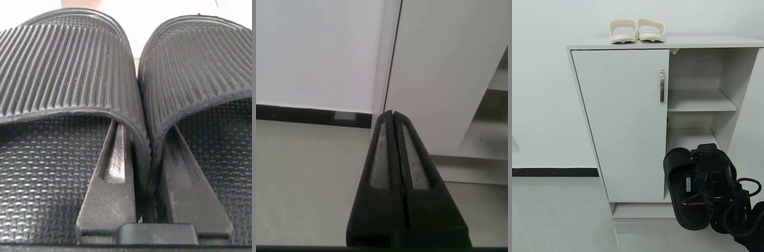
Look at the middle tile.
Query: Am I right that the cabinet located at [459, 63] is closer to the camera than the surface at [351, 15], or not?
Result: Yep.
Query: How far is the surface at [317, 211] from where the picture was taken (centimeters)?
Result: 69.0 cm.
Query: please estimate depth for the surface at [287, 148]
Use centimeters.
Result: 84.9 cm.
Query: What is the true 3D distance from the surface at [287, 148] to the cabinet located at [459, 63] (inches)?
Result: 26.2 in.
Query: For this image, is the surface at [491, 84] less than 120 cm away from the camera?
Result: Yep.
